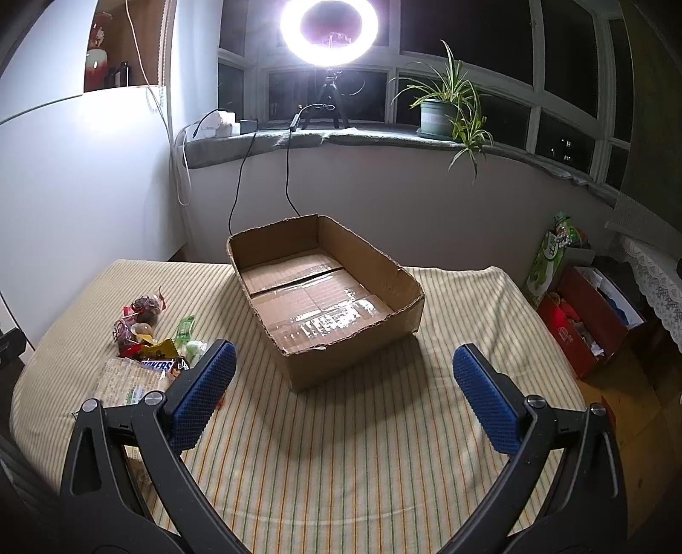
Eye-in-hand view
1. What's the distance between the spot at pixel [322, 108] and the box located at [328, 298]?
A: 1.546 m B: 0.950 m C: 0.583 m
C: 0.583 m
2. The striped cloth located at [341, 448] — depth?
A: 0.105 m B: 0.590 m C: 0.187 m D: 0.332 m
C: 0.187 m
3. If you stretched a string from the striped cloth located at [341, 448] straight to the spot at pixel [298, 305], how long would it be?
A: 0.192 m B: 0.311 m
A: 0.192 m
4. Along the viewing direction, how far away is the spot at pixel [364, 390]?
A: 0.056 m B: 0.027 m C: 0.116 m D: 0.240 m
D: 0.240 m
